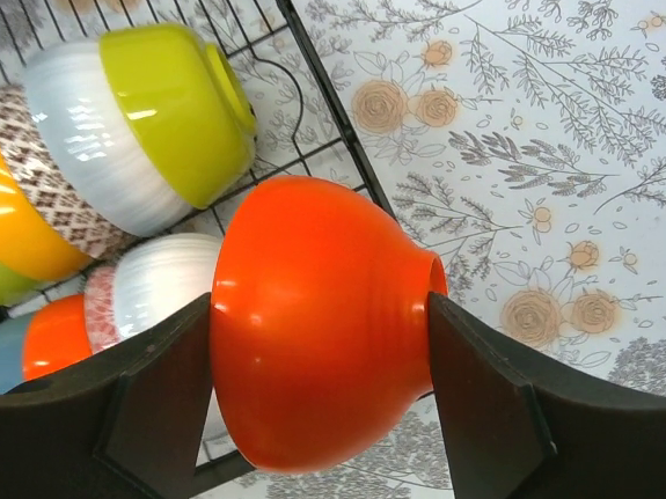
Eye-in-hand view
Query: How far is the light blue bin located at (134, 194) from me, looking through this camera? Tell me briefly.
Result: I can't tell, because I don't see any light blue bin.
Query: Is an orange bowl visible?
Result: Yes
